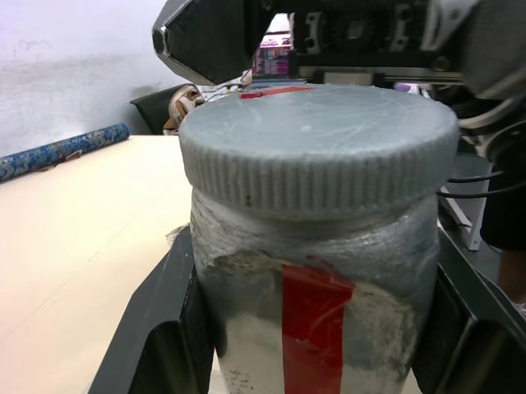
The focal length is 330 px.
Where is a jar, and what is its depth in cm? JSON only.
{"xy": [315, 178], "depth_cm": 4.9}
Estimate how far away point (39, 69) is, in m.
0.798
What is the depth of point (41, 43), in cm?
79.5
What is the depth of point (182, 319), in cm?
5.9
